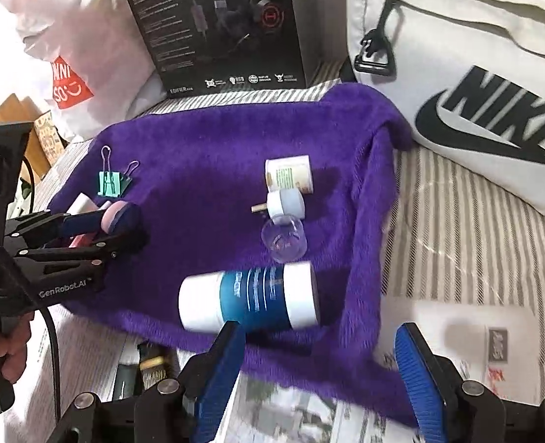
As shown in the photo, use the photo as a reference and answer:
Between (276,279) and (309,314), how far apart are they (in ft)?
0.079

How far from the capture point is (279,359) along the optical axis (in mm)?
127

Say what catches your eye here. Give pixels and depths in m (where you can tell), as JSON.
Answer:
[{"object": "white tape roll", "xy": [289, 174], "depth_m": 0.209}, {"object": "striped sheet", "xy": [536, 260], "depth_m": 0.151}, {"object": "blue label", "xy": [249, 299], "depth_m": 0.149}, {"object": "white waist bag", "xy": [511, 78], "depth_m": 0.131}, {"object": "clear round lid", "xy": [283, 238]}]

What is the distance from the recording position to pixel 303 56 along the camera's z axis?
0.307 meters

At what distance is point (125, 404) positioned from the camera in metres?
0.068

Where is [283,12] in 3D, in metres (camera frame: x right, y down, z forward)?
(0.001, -0.221, 0.263)

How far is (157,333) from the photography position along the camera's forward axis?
0.153 meters

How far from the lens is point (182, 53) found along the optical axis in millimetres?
338

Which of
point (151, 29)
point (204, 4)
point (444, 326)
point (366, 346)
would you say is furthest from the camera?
point (151, 29)

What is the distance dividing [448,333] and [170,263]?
197 mm

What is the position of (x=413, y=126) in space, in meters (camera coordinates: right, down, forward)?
(0.110, -0.079, 0.216)

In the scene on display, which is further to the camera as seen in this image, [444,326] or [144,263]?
[144,263]

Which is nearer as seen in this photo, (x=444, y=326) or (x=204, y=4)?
(x=444, y=326)

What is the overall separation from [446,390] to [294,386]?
0.317 ft

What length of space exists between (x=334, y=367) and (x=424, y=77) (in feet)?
0.651

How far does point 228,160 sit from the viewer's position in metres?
0.275

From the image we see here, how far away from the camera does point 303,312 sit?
0.473 ft

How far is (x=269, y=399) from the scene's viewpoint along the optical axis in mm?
151
